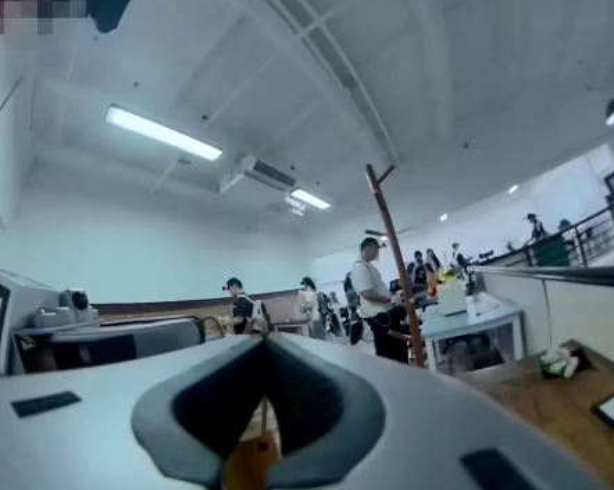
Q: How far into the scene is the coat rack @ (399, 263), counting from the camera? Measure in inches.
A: 30.1 in
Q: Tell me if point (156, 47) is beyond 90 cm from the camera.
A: Yep
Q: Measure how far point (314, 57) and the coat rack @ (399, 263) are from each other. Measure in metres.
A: 2.184 m
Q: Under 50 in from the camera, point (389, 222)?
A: Yep
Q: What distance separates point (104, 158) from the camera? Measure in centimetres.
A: 198.1 cm
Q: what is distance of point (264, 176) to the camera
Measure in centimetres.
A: 254.5 cm
